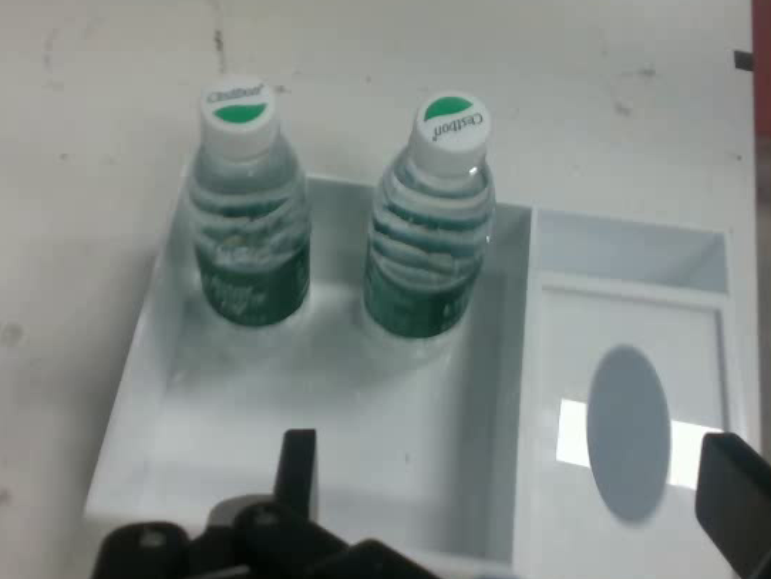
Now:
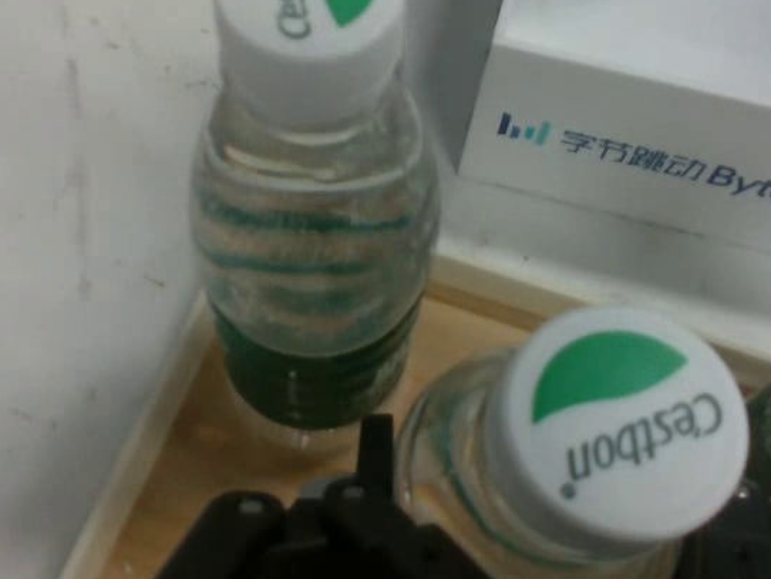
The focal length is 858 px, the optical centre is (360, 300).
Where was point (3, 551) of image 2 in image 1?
out of view
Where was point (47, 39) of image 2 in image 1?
out of view
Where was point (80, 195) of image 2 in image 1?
out of view
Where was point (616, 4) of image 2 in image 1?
[260, 376]
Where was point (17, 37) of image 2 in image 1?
out of view
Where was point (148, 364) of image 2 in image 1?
out of view
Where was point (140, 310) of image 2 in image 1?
out of view
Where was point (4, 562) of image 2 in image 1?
out of view
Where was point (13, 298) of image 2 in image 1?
out of view
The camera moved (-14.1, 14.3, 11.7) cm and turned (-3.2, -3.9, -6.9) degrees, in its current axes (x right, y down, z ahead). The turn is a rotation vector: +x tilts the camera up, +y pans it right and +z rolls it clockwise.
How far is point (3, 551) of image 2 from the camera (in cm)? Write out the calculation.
Same point in image 1: out of view, so can't triangulate
Depth by eye ~ 28.8 cm
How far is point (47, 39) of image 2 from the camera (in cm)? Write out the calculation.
Same point in image 1: out of view, so can't triangulate
Depth by eye ~ 37.2 cm
